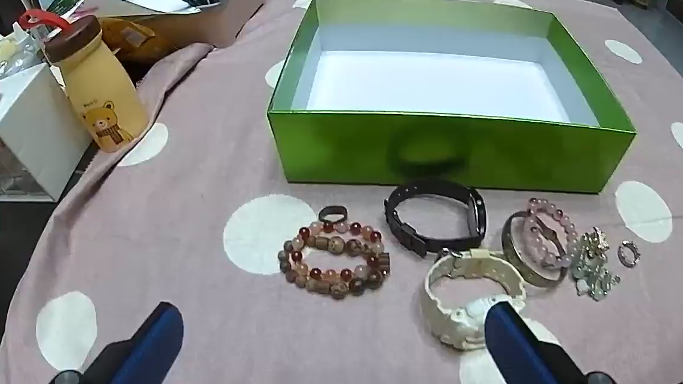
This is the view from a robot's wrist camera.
[request] From the viewpoint of someone looking back toward the camera, is the white watch at 459,328 on their right or left?
[reply] left
[request] If I put my fingers on the left side of the yellow bear bottle at 101,91, from the camera's view, are they between the yellow bear bottle at 101,91 and the black watch at 403,232?
[reply] no
[request] Is it correct to say that the white watch at 459,328 sits nearer to the camera than the yellow bear bottle at 101,91?
[reply] yes
[request] Asked which side of the white watch at 459,328 the yellow bear bottle at 101,91 is on, which answer would be a lie, left or right?
[reply] right
